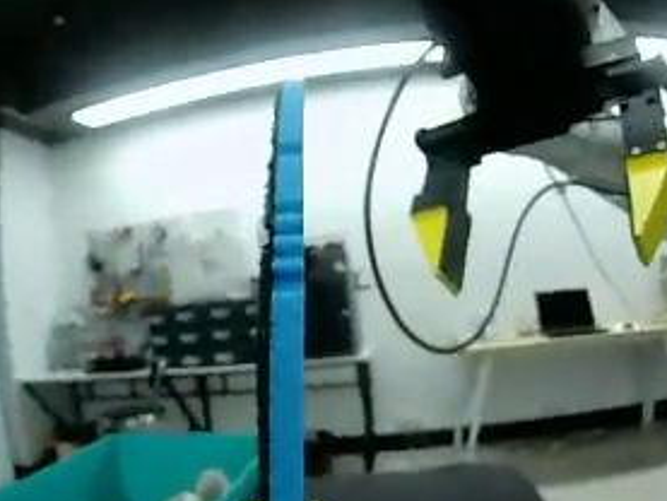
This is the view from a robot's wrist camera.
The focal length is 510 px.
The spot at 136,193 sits 352.6 centimeters from the camera.
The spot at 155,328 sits 299.6 centimeters from the camera.
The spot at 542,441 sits 287.9 centimeters from the camera.
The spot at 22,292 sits 310.9 centimeters from the camera.
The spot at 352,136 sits 329.5 centimeters from the camera.
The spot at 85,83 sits 309.2 centimeters from the camera.
